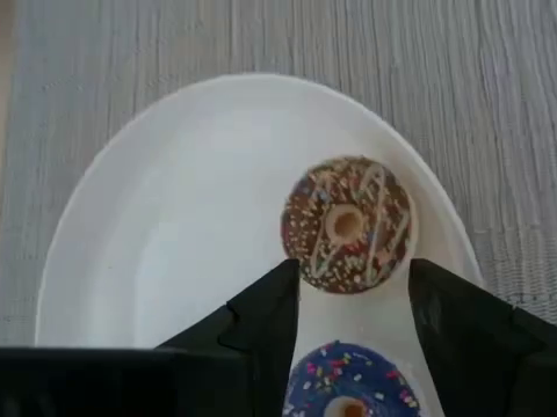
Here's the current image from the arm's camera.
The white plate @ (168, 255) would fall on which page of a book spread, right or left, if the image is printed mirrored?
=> Right.
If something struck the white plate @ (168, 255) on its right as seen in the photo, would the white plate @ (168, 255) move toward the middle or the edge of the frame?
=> The edge.
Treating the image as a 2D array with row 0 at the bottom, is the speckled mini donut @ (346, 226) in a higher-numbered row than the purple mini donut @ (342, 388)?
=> Yes.
